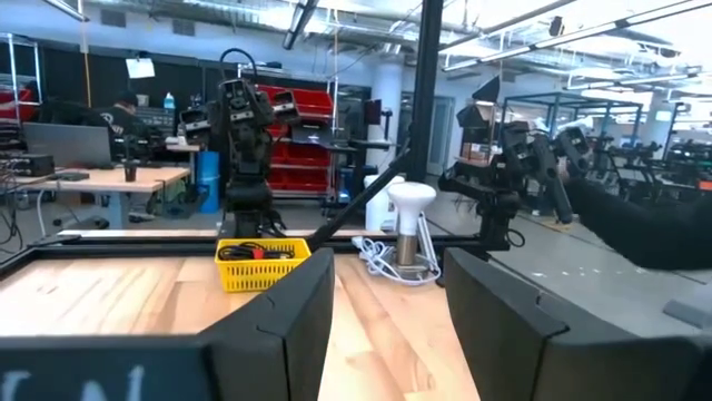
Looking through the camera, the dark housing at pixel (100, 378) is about 3.5 cm away.
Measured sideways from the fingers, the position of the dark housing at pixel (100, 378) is 3.5 cm to the left.
